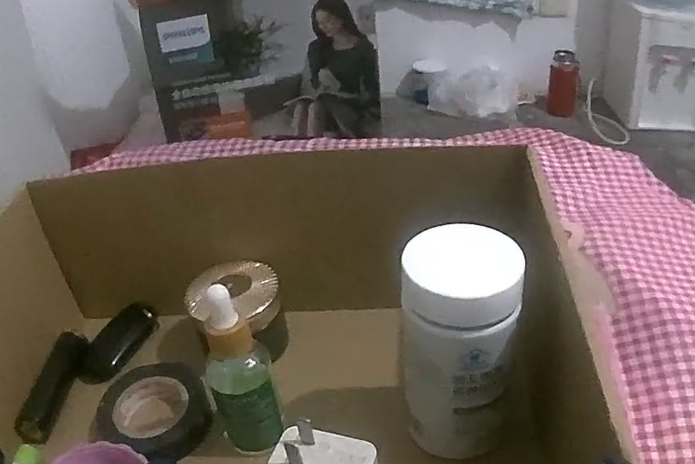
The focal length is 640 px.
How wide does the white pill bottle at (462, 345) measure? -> 0.048 m.
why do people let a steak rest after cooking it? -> resting helps the meat hold onto its juices when you cut it.
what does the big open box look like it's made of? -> it looks like it's made of cardboard.
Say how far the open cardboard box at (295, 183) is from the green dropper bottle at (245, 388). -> 0.122 m.
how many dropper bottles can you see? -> there's just one dropper bottle.
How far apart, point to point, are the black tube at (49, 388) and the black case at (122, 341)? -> 0.055 m.
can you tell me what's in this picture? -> an open box on a pink checkered cloth holds a white bottle, a green dropper bottle, a roll of black tape, a plug and a few other small things.
